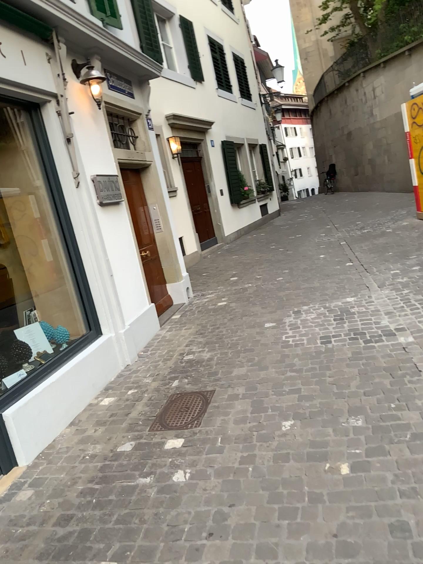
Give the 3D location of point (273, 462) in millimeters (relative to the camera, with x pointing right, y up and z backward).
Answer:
(315, -944, -2428)

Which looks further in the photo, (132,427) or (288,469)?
(132,427)

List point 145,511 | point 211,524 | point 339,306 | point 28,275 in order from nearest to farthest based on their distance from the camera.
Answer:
point 211,524 → point 145,511 → point 28,275 → point 339,306

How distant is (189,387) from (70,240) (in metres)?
1.66

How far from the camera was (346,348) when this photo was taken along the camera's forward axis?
372 cm

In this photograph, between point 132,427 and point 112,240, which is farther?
point 112,240

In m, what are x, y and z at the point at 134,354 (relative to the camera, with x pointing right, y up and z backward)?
(-0.75, -0.71, -4.49)

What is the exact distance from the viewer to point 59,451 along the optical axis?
2.98 meters

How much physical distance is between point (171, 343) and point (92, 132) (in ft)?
7.13

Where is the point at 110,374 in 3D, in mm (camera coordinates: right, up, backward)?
(-893, -823, -4098)

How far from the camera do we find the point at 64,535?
2191mm

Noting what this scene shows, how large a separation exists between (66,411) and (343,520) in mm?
2147

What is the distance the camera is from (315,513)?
2.02 m

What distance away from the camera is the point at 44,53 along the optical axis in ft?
12.3

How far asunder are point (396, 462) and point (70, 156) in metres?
3.45

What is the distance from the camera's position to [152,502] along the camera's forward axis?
2.30 m

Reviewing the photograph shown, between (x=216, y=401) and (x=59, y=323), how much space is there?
5.92 ft

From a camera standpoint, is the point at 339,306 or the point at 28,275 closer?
the point at 28,275

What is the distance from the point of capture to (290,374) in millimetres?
3443

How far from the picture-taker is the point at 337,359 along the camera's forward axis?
355cm

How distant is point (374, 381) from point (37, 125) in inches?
128

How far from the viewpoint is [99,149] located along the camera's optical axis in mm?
4492

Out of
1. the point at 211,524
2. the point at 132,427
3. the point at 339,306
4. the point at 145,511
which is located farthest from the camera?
the point at 339,306
